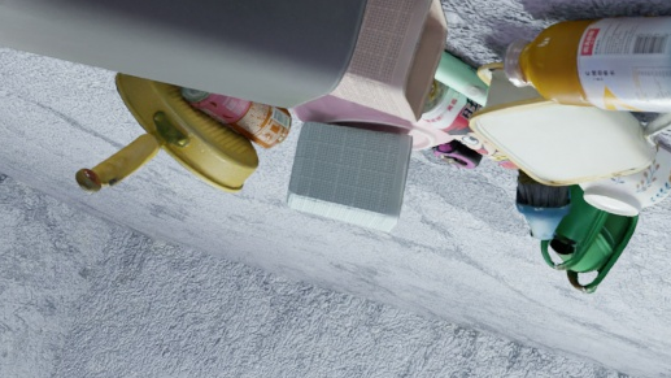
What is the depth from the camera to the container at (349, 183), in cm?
119.6
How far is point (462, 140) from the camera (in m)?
1.123
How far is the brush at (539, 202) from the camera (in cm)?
118.7
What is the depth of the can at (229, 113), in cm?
141.8
